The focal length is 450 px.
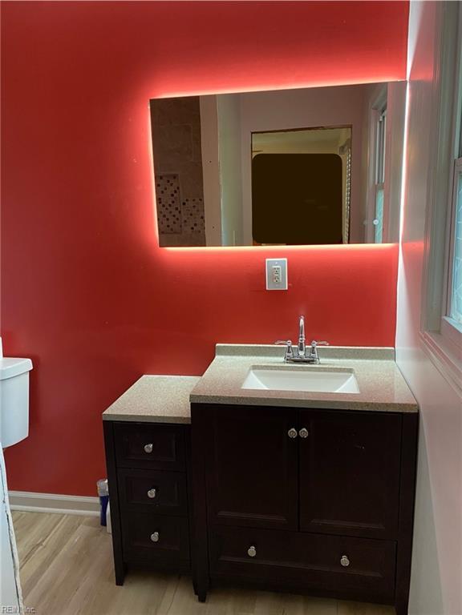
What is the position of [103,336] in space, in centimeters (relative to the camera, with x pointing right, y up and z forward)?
(-62, -14, 220)

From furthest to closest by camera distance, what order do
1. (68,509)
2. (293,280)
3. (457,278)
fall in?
1. (68,509)
2. (293,280)
3. (457,278)

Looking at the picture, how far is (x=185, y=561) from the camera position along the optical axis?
5.94 feet

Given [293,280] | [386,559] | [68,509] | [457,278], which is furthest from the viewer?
[68,509]

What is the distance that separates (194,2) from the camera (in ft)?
6.20

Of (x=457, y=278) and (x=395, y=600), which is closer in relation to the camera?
(x=457, y=278)

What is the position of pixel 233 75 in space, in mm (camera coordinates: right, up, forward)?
(12, 989, 1921)

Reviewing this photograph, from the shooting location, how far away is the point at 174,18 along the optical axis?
1.91 meters

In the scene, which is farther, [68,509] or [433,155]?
[68,509]

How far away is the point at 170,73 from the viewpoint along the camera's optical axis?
1961 mm

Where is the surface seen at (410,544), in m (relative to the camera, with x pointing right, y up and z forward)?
(0.63, -0.83, 1.58)

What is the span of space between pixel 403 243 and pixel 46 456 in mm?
2030

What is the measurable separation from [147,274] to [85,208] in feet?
1.40

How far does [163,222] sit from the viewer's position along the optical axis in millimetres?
2031

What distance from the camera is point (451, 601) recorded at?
1.11 m

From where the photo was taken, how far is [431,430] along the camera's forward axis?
1336mm

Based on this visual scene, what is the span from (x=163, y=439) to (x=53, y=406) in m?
0.84

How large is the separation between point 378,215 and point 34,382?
6.01 feet

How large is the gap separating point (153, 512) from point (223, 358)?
0.70 metres

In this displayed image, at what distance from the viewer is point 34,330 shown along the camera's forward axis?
2.27 meters

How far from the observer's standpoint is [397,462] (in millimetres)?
1546

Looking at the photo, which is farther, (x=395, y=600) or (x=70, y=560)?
(x=70, y=560)

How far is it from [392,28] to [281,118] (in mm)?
537
